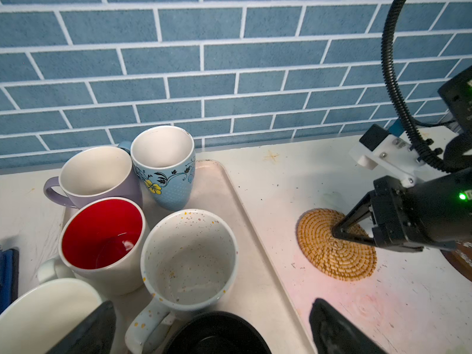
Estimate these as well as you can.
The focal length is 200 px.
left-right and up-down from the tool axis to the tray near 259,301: 0.06 meters to the right / 0.13 meters down
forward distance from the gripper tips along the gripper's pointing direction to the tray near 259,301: 0.10 meters
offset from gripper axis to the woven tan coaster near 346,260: 0.19 meters to the right / 0.11 meters down
